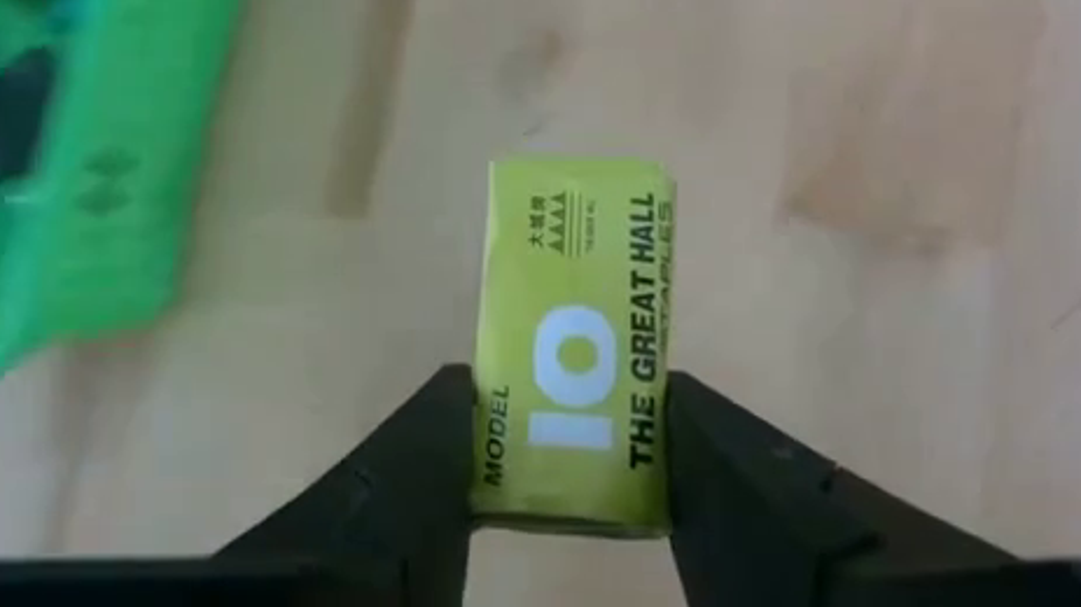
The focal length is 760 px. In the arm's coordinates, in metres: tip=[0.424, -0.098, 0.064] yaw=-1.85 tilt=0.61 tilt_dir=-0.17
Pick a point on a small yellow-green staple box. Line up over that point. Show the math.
Small yellow-green staple box: pixel (577, 335)
Going straight down, the gripper lands at: (566, 402)
Error right in the picture ≈ 0.002 m
Error up in the picture ≈ 0.008 m
Picture right, in the arm's axes = (cos(yaw), sin(yaw)) = (cos(-1.85), sin(-1.85)) = (-0.276, -0.961)
Picture up, in the arm's axes = (-sin(yaw), cos(yaw)) = (0.961, -0.276)
Move = error right × picture right + error up × picture up = 0.002 × (-0.276, -0.961) + 0.008 × (0.961, -0.276) = (0.007, -0.004) m
Goal = tip + move = (0.424, -0.098) + (0.007, -0.004) = (0.431, -0.102) m
Length of the move = √(0.007² + (-0.004)²) = 0.008 m
Lined up before moving (within 0.02 m)? 0.008 < 0.02, so yes
